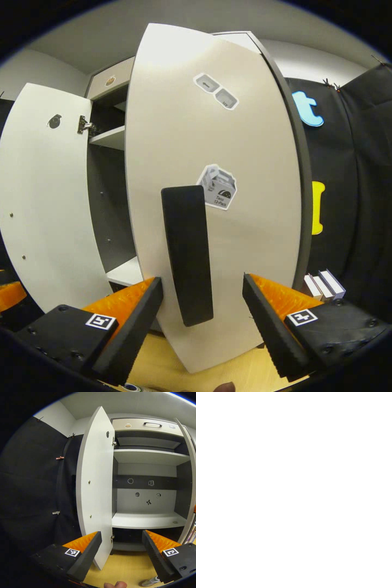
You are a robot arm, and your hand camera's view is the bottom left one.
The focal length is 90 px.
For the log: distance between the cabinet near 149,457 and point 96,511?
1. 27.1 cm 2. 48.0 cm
2
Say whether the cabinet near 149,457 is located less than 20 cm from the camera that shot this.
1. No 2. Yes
1
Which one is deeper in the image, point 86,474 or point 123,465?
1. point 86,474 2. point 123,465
2
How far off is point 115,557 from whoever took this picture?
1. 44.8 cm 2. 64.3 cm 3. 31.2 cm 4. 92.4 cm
1
